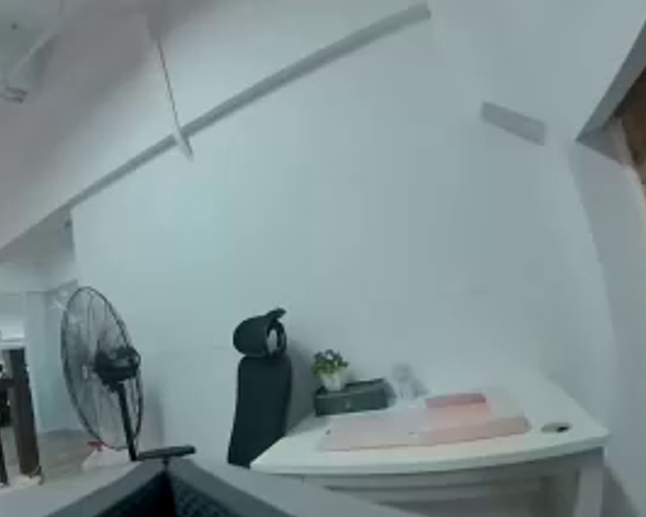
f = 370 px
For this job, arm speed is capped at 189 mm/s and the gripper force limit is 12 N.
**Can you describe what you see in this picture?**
I see a corner of a room with pale walls, a high-backed office chair, a standing fan, and a white table holding a small potted plant, a dark box and a pink mat.

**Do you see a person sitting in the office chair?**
No, nobody is sitting there.

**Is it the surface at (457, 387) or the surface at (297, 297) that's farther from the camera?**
I'd go with the surface at (297, 297).

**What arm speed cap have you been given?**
My arm speed is capped at 189 mm/s.

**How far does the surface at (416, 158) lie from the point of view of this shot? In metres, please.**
I'd say 1.38 m.

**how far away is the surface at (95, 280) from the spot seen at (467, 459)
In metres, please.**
The distance is about 1.98 m.

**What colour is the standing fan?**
The standing fan is black.

